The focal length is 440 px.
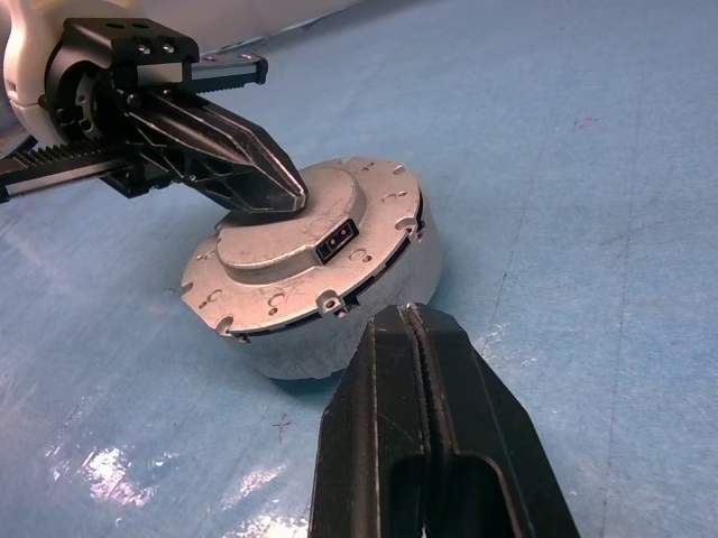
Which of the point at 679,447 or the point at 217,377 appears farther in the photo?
the point at 217,377

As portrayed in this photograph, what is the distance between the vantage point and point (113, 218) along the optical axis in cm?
37.8

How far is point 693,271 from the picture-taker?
0.137 m

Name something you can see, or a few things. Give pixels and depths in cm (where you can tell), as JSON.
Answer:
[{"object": "lid", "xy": [297, 240], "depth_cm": 14.4}, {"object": "motor housing", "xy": [370, 308]}]

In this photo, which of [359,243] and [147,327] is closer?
[359,243]

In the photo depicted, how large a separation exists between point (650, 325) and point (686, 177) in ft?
0.237

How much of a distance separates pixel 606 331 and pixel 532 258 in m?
0.040

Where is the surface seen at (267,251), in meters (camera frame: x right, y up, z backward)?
(-0.028, 0.006, -0.146)

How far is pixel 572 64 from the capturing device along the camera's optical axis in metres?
0.260

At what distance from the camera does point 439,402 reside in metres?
0.065

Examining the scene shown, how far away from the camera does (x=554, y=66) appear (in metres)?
0.266

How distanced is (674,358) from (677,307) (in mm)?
19

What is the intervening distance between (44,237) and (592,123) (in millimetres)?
459

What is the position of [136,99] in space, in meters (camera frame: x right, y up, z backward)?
(-0.079, 0.061, -0.159)

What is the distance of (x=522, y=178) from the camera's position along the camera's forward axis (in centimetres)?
20.1

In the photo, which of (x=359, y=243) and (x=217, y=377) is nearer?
(x=359, y=243)

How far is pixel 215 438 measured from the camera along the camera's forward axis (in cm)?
16.0

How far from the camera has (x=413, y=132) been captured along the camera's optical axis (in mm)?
275
